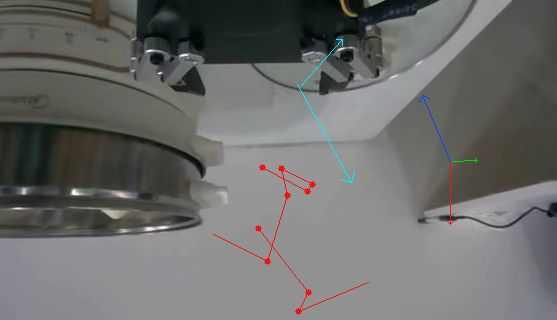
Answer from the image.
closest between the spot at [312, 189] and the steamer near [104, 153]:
the steamer near [104, 153]
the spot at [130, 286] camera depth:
0.612 meters
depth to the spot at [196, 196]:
0.339 meters
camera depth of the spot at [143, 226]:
0.460 meters
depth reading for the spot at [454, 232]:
0.699 meters
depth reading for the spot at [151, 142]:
0.294 meters
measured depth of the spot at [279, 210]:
0.689 meters
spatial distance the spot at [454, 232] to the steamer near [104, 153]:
0.766 meters
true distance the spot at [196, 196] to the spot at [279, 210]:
0.374 meters
